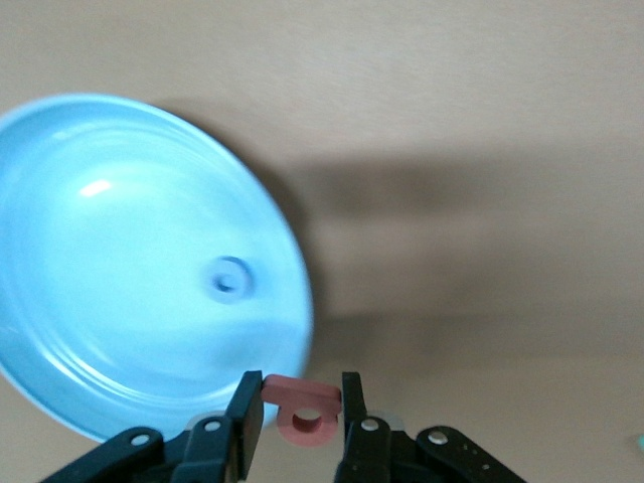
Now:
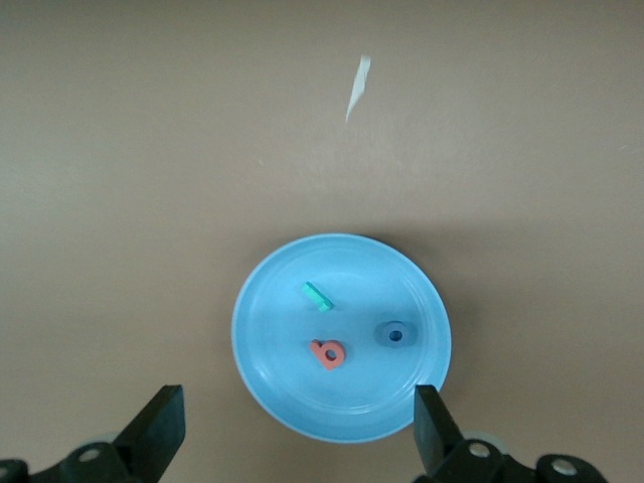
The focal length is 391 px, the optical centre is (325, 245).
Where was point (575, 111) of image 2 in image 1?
out of view
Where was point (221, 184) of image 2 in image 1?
out of view
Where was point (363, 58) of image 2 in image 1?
out of view
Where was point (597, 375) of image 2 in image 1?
[583, 330]
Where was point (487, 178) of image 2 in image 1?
out of view
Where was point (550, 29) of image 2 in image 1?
out of view
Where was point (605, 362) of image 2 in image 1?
[598, 307]
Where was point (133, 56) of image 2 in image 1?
out of view
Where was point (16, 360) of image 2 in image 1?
out of view
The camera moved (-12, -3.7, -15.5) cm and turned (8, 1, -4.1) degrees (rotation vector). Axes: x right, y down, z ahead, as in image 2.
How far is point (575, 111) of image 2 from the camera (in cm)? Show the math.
Same point in image 1: out of view, so can't triangulate
Depth ≈ 31.5 cm
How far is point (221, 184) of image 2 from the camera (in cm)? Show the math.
Same point in image 1: out of view, so can't triangulate
Depth ≈ 36.6 cm
